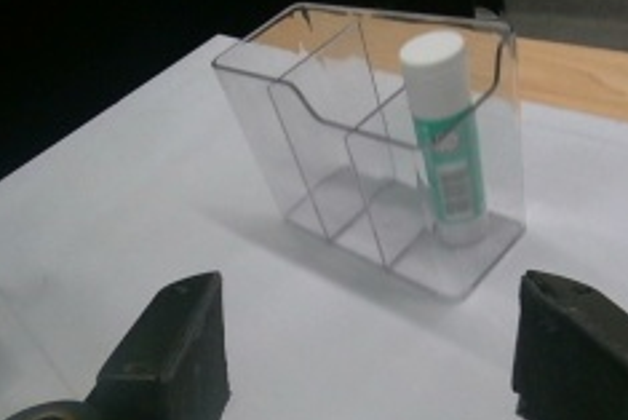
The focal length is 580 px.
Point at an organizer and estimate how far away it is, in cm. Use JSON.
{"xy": [343, 164], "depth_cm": 24.5}
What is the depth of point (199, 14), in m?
0.940
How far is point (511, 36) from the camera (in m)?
0.208
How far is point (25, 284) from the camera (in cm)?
37.3
